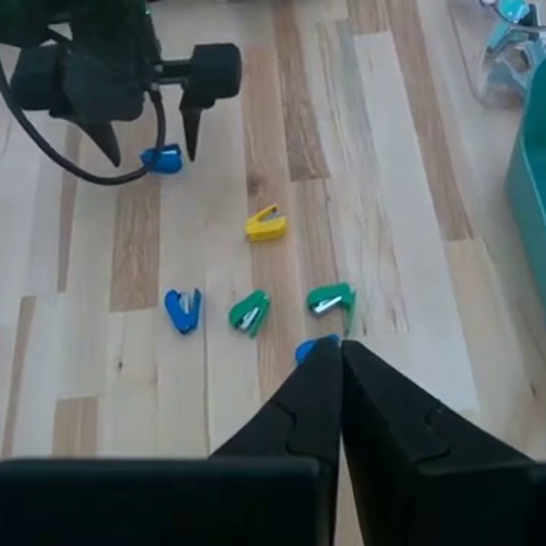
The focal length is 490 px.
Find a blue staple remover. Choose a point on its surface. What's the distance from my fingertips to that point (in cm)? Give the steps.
Where the fingertips would meet: at (342, 359), depth ≈ 10.9 cm
Blue staple remover: at (182, 310), depth ≈ 42.9 cm
Forward = object depth - fingertip depth = 42.9 - 10.9 = 32.0 cm
Right of the fingertips ≈ -10.8 cm
Down from the fingertips ≈ 1.2 cm
Distance = √(forward² + right² + down²) = √(32.0² + (-10.8)² + 1.2²) = 33.8 cm
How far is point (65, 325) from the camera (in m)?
0.448
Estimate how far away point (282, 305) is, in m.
0.437
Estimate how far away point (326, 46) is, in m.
0.552
